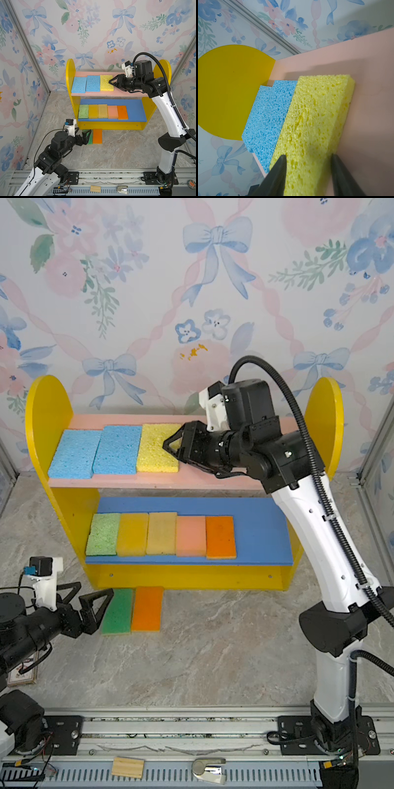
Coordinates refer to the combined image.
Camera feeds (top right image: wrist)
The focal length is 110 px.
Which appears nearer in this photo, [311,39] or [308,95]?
[308,95]

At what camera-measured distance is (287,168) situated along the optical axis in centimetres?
11.7

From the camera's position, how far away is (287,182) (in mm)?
111

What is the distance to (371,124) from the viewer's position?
81 mm

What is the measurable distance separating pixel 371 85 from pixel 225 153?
718 millimetres

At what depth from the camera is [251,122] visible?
247 mm

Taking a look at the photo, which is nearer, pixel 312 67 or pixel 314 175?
pixel 314 175

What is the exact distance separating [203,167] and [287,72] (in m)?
0.638

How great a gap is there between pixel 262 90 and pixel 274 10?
0.437 metres

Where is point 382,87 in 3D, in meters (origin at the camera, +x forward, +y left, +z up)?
(0.081, -0.070, 0.008)

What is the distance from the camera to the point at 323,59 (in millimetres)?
149

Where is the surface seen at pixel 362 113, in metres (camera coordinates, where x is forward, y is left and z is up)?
(0.088, -0.057, -0.013)

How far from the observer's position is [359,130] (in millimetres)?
87

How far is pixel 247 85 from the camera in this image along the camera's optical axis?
0.264 m

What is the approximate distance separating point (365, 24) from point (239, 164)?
864 millimetres

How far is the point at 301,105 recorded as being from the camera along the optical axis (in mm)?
133

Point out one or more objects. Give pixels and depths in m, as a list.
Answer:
- yellow sponge [312,118]: 0.111 m

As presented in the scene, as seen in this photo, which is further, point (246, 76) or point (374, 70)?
point (246, 76)
